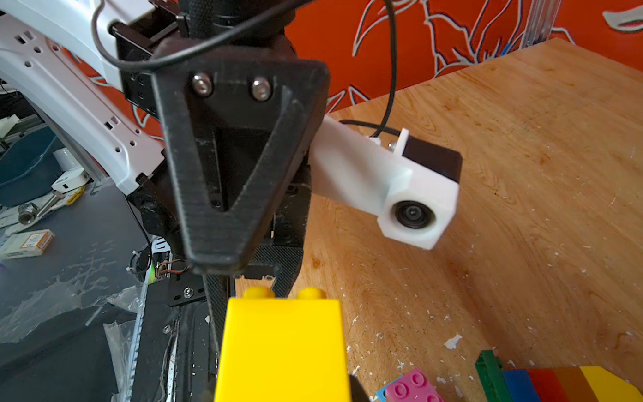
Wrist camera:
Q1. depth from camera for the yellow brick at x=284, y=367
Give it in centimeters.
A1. ~7.6 centimeters.

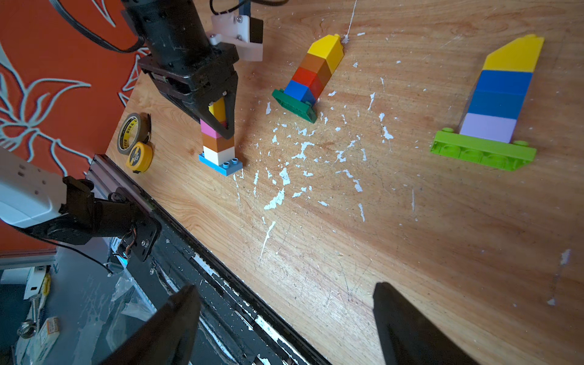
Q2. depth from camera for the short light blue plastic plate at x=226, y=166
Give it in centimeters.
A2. ~30.5 centimeters.

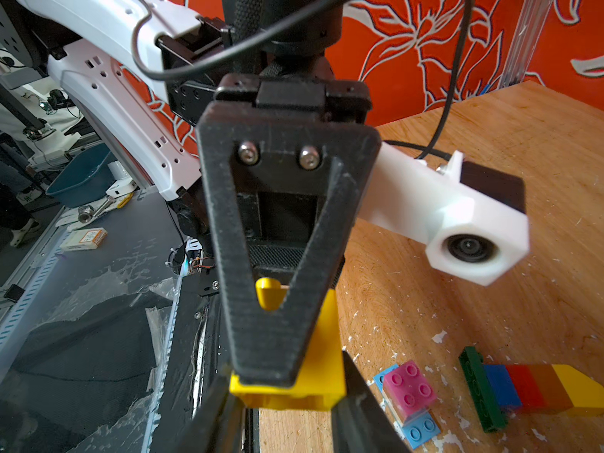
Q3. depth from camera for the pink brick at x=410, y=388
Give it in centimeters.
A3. ~23.4 centimeters.

